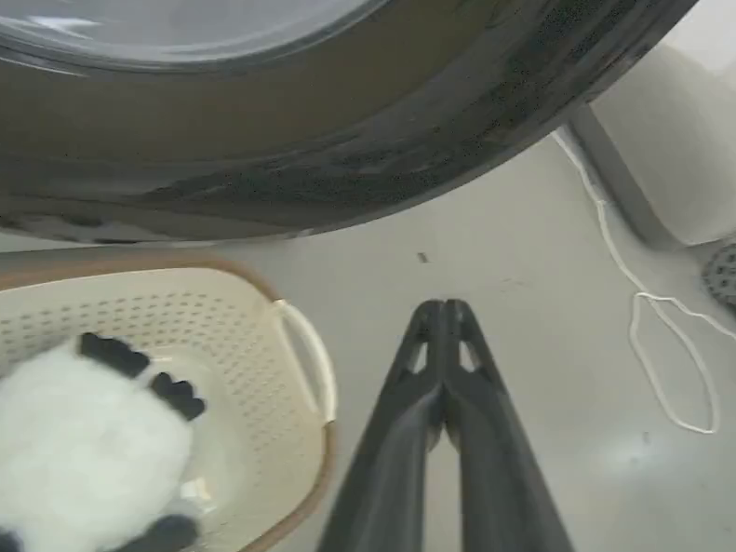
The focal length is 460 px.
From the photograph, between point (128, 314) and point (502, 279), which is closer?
point (128, 314)

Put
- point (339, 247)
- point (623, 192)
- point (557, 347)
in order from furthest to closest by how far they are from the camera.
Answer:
point (623, 192) > point (557, 347) > point (339, 247)

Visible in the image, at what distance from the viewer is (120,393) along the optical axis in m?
0.368

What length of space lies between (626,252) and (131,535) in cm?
127.0

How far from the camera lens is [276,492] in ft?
1.396

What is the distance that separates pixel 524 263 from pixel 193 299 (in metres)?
0.688

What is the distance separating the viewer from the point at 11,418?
13.46 inches

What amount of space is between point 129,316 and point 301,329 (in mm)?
147

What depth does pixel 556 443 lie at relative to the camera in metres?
0.722

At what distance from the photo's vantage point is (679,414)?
3.045 ft

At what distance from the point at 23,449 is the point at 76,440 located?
1.19 inches

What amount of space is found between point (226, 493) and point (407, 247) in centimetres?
45.7

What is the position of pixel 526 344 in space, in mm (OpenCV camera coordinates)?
(292, 130, 806)

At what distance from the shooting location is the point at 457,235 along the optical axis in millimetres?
863

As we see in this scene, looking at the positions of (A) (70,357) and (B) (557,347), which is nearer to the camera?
(A) (70,357)

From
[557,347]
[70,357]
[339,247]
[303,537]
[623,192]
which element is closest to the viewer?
[70,357]

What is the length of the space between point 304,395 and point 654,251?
132.0cm

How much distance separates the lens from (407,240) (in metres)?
0.788

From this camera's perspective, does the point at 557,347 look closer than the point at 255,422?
No

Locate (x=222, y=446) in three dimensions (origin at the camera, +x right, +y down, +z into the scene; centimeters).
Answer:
(-14.7, 17.5, 49.0)

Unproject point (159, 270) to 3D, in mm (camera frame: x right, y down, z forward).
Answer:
(-170, -4, 409)

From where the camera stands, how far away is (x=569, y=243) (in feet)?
3.490

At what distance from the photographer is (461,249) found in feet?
2.784
